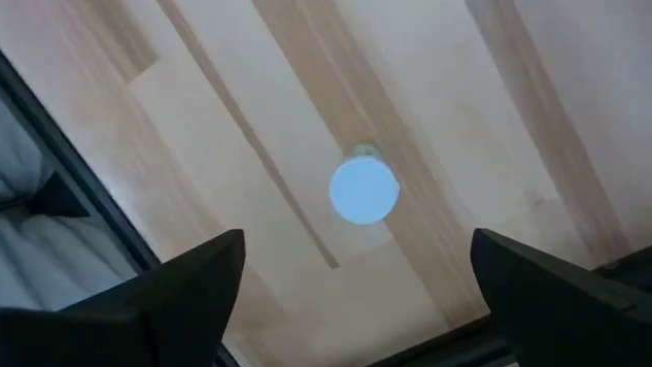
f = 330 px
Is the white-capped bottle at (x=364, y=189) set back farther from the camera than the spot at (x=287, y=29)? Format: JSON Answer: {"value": false}
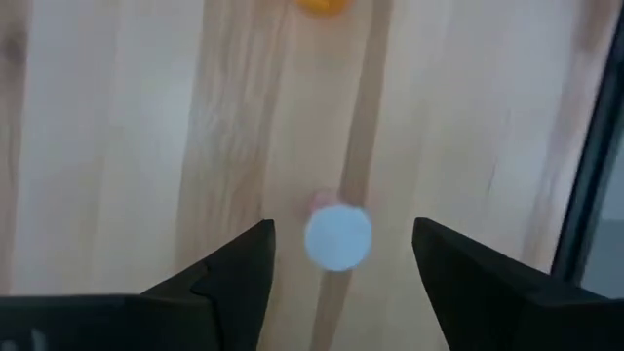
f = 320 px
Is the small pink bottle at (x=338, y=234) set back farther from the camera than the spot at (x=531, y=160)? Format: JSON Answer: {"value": false}
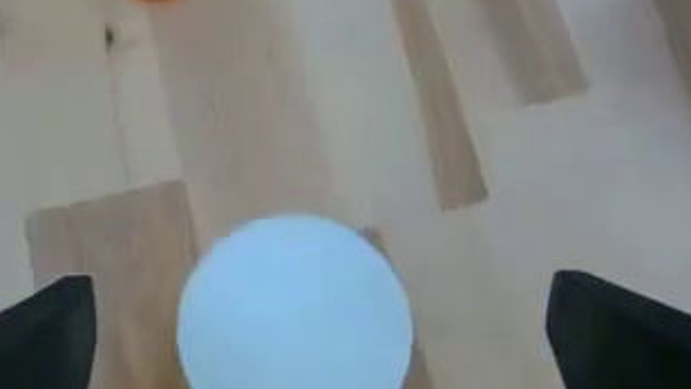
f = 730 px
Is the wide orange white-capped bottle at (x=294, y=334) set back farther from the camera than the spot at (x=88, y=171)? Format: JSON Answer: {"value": false}
